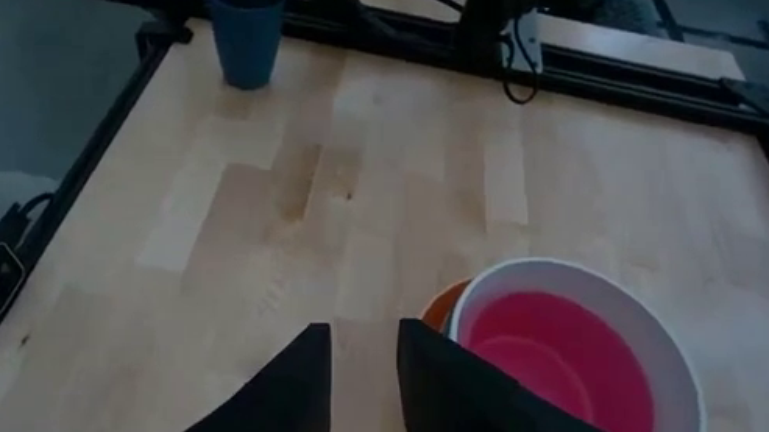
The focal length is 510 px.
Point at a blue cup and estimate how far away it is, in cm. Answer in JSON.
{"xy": [248, 63], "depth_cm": 55.1}
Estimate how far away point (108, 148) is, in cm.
50.6
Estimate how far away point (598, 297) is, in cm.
33.6
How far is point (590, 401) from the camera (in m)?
0.341
